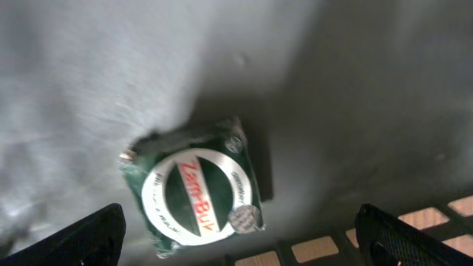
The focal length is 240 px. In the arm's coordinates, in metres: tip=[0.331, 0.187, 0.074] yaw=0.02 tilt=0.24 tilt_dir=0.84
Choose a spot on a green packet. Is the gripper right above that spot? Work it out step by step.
Green packet: pixel (196, 193)
Where the gripper would land: (226, 184)
Error right in the picture ≈ -0.015 m
Error up in the picture ≈ -0.003 m
Picture right, in the arm's axes = (cos(yaw), sin(yaw)) = (cos(0.02), sin(0.02)) = (1.000, 0.020)
Picture up, in the arm's axes = (-sin(yaw), cos(yaw)) = (-0.020, 1.000)
Move = error right × picture right + error up × picture up = -0.015 × (1.000, 0.020) + (-0.003) × (-0.020, 1.000) = (-0.015, -0.003) m
New position = tip + move = (0.331, 0.187) + (-0.015, -0.003) = (0.316, 0.184) m
Distance to move = √((-0.015)² + (-0.003)²) = 0.015 m
Lined up (within 0.02 m)? 0.015 < 0.02, so yes
